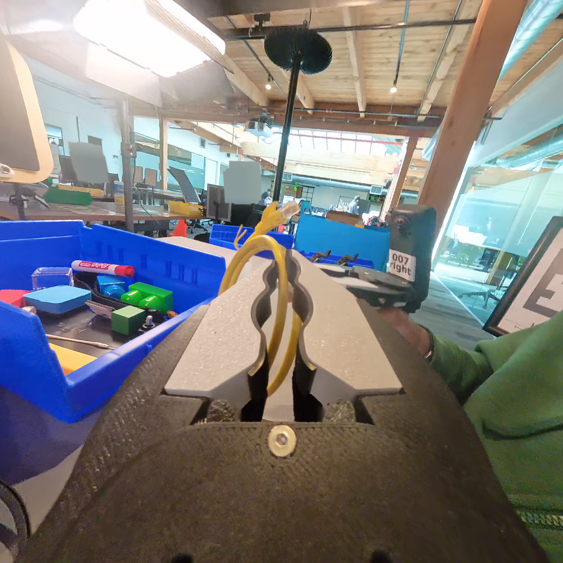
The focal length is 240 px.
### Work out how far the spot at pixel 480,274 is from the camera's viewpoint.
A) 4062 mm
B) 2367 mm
A

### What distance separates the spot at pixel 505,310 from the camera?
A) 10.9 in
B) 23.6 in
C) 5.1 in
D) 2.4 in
B

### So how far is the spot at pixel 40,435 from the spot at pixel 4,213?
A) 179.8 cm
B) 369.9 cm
A

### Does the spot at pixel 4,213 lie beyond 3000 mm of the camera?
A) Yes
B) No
B

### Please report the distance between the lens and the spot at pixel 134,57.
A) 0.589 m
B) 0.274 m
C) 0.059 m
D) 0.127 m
A

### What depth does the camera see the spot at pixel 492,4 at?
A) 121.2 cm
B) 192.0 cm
A

